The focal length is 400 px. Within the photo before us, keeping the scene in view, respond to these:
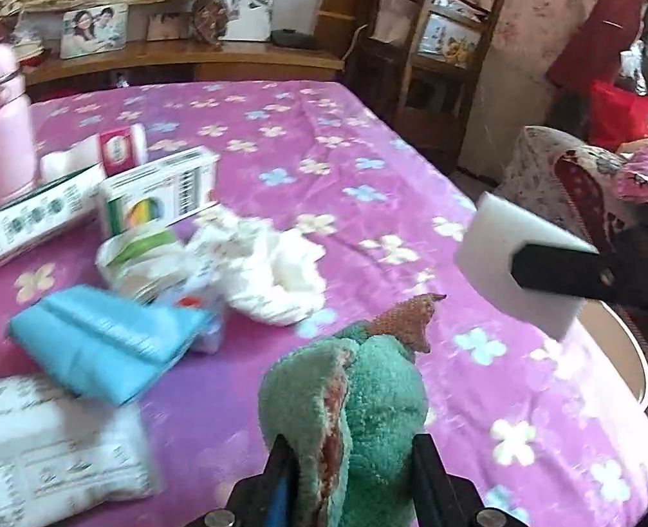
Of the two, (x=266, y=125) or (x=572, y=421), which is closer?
(x=572, y=421)

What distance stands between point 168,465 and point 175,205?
21.1cm

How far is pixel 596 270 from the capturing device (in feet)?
0.329

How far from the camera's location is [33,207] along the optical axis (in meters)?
0.235

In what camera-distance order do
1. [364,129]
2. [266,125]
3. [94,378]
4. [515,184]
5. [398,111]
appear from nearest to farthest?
1. [94,378]
2. [266,125]
3. [364,129]
4. [515,184]
5. [398,111]

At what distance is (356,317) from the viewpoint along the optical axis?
10.69 inches

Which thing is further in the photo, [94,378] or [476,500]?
[94,378]

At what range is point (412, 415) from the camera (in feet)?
0.357

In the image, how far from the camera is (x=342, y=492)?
8.6 centimetres

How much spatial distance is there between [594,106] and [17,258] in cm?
137.0

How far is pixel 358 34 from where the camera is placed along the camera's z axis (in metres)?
1.565

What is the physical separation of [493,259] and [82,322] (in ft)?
0.625

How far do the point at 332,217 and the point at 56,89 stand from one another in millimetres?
1362

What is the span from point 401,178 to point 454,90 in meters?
1.315

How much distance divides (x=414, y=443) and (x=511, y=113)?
182.4 centimetres

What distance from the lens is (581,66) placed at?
120.5 cm

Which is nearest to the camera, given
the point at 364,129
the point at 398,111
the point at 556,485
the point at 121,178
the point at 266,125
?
the point at 556,485

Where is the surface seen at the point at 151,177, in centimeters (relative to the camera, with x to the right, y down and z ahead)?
(-13.1, -7.1, 27.9)

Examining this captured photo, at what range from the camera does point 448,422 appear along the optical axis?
216mm

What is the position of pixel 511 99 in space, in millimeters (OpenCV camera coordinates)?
(804, -776, 1529)

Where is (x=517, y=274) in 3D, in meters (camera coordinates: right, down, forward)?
(0.065, 0.002, 0.123)

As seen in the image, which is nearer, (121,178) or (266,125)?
(121,178)

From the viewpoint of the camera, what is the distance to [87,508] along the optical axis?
128 mm
